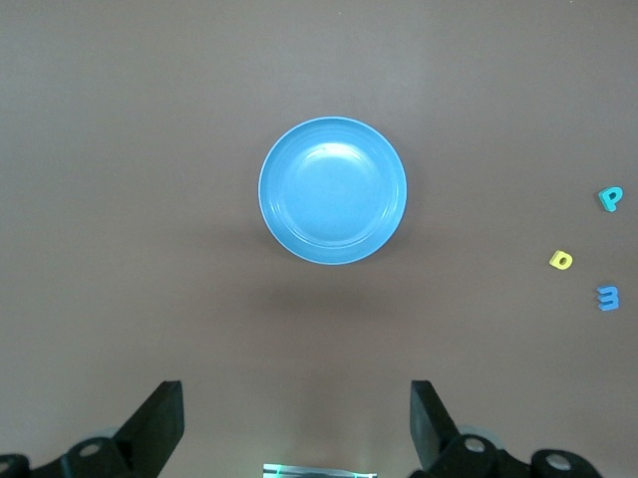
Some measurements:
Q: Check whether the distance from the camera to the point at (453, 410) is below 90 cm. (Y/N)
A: Y
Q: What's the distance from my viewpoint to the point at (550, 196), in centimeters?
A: 53 cm
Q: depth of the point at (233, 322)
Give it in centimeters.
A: 59 cm
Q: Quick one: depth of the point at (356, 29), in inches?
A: 19 in
